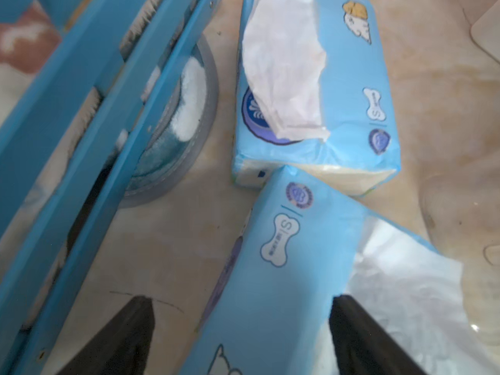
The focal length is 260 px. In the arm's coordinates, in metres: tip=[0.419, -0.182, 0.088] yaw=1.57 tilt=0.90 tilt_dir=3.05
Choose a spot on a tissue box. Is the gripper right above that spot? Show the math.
Tissue box: at (356, 160)
Where the gripper would land: (235, 308)
Error right in the picture ≈ 0.068 m
Error up in the picture ≈ 0.068 m
Picture right, in the arm's axes = (cos(yaw), sin(yaw)) = (cos(1.57), sin(1.57)) = (0.001, 1.000)
Picture up, in the arm's axes = (-sin(yaw), cos(yaw)) = (-1.000, 0.001)
Move = error right * picture right + error up * picture up = 0.068 * (0.001, 1.000) + 0.068 * (-1.000, 0.001) = (-0.068, 0.068) m
New position = tip + move = (0.419, -0.182) + (-0.068, 0.068) = (0.351, -0.114) m
Distance to move = sqrt((-0.068)^2 + 0.068^2) = 0.096 m
Lined up (within 0.02 m)? 0.096 >= 0.02, so no
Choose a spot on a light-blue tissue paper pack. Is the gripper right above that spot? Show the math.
Light-blue tissue paper pack: at (285, 275)
Where the gripper would land: (235, 308)
Error right in the picture ≈ 0.023 m
Error up in the picture ≈ 0.012 m
Picture right, in the arm's axes = (cos(yaw), sin(yaw)) = (cos(1.57), sin(1.57)) = (0.001, 1.000)
Picture up, in the arm's axes = (-sin(yaw), cos(yaw)) = (-1.000, 0.001)
Move = error right * picture right + error up * picture up = 0.023 * (0.001, 1.000) + 0.012 * (-1.000, 0.001) = (-0.012, 0.023) m
New position = tip + move = (0.419, -0.182) + (-0.012, 0.023) = (0.407, -0.159) m
Distance to move = sqrt((-0.012)^2 + 0.023^2) = 0.026 m
Lined up (within 0.02 m)? 0.026 >= 0.02, so no
